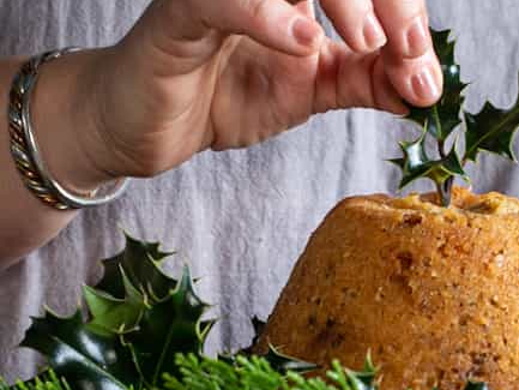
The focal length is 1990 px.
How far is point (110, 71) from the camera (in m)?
0.810
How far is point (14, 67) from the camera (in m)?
0.857
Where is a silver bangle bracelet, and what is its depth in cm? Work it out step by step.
Location: (31, 148)
Edge pixels: (16, 73), (72, 210)
Size in pixels = sqrt((72 - 16)^2 + (210 - 73)^2) = 148 px
True size: about 6.3 cm
Distance from the camera = focal length * true size / size in pixels = 1990 * 6.3 / 148 = 84.7 cm
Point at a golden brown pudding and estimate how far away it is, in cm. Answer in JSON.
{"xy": [440, 299], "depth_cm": 76.4}
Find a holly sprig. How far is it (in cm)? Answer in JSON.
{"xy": [469, 126], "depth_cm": 80.6}
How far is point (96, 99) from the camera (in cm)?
82.4
